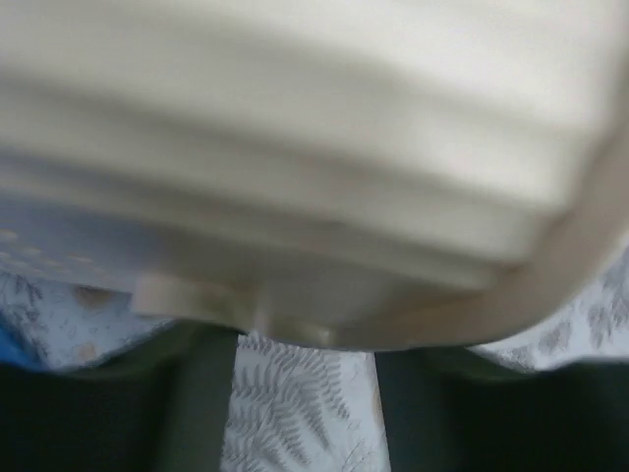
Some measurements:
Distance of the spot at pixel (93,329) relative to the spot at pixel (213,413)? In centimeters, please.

20.6

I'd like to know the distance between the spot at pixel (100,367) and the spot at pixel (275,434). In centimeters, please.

21.4

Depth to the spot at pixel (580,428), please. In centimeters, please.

4.4

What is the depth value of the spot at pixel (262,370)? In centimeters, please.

26.6

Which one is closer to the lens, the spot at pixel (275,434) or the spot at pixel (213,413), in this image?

spot at pixel (213,413)

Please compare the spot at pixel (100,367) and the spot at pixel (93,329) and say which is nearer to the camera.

spot at pixel (100,367)

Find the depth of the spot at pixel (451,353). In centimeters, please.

8.5

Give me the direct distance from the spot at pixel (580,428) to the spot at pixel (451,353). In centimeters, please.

4.1

